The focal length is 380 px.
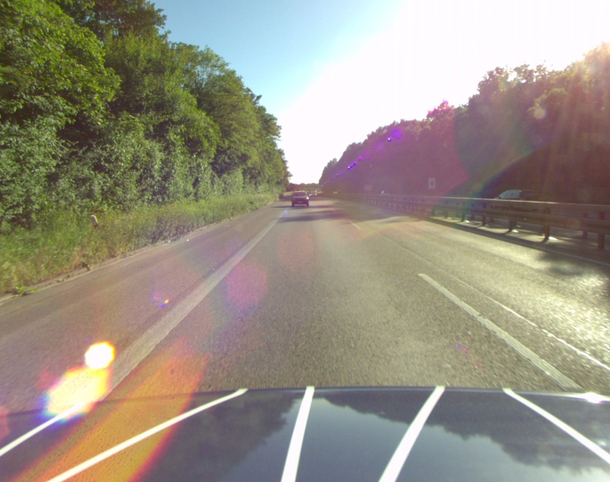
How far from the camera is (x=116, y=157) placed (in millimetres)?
14947

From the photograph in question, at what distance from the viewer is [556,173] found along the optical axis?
3584 centimetres

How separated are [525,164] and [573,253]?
3794 centimetres

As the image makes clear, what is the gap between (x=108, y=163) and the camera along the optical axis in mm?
14698

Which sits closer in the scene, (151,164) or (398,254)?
(398,254)

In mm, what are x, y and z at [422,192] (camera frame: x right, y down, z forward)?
(22947, -9516, 74013)

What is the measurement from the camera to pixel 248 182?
53.4 m

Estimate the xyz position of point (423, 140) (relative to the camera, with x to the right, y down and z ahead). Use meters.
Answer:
(24.57, -20.95, 77.39)

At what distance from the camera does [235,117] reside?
37118 mm

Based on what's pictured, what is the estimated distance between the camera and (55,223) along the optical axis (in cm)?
915

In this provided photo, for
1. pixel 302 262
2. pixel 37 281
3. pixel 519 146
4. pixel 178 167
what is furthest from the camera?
pixel 519 146

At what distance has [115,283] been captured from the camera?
303 inches

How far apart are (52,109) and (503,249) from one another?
1357 cm

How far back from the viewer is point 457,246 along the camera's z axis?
35.5ft

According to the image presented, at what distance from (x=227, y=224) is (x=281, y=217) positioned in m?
4.20

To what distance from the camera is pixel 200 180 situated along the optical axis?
2644 cm

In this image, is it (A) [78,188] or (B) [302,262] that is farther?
(A) [78,188]

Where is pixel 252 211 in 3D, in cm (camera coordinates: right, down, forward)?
(-432, -255, 3139)

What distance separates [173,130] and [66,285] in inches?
515

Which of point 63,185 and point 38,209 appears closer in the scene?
point 38,209

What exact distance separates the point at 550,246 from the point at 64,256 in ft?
38.7

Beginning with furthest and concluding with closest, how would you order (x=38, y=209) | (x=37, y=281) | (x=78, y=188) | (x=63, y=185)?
(x=78, y=188)
(x=63, y=185)
(x=38, y=209)
(x=37, y=281)

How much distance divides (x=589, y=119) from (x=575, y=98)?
436cm
